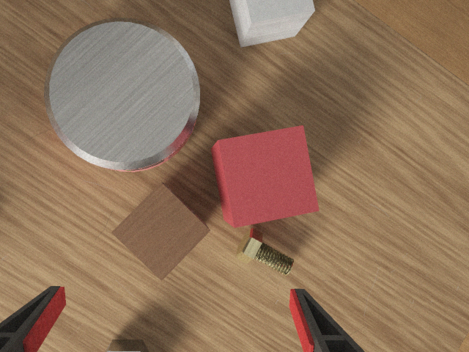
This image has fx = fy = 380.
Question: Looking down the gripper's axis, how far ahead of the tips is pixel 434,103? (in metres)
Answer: 0.156

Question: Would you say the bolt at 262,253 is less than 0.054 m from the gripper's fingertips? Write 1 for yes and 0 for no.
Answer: 0

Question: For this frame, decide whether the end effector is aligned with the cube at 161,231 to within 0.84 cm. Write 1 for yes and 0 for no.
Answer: 0

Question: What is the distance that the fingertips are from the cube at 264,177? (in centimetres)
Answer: 9.5

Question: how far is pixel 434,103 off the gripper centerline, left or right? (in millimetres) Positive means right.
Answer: 164

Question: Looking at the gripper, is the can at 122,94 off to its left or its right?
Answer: left

